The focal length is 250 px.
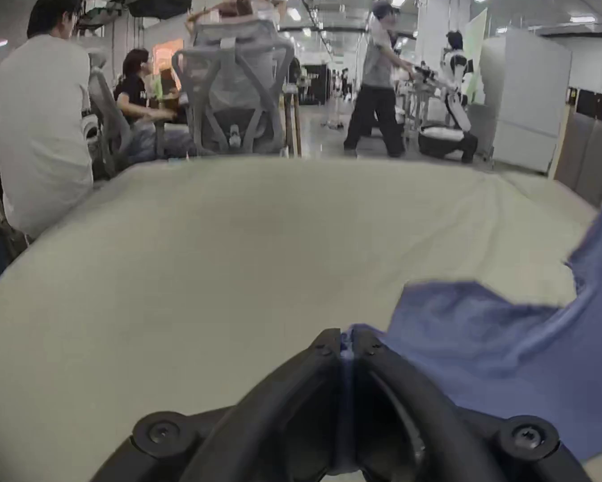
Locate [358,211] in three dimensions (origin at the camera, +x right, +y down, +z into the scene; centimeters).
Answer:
(12.9, -6.7, 56.3)

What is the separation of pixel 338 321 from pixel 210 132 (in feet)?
3.615

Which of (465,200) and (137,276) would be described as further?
(465,200)

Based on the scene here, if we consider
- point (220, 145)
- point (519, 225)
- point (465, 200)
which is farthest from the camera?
point (220, 145)

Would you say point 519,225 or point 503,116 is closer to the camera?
point 519,225

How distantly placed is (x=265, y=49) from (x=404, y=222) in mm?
857

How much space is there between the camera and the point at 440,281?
1.182 feet

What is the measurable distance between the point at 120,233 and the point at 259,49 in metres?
0.809

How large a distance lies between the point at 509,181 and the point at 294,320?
94.3 cm

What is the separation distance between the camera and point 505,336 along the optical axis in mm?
253

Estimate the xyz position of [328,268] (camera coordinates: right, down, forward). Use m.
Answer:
(0.044, 0.045, 0.408)

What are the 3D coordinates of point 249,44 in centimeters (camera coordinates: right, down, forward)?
(-23.1, -73.4, 77.5)

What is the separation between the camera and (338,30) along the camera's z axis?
558.2 centimetres

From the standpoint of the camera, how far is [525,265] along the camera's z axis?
36.3 cm

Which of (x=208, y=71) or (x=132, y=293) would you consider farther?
(x=208, y=71)

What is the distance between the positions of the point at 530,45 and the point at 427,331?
3.507 m

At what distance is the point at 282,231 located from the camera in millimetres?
506

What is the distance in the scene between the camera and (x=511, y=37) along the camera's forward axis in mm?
1501

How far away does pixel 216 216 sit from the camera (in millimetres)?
567

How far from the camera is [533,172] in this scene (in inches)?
88.20

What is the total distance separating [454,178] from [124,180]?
1232mm

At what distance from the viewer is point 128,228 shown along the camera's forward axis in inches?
21.60

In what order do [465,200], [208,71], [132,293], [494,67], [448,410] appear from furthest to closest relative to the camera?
[494,67]
[208,71]
[465,200]
[132,293]
[448,410]
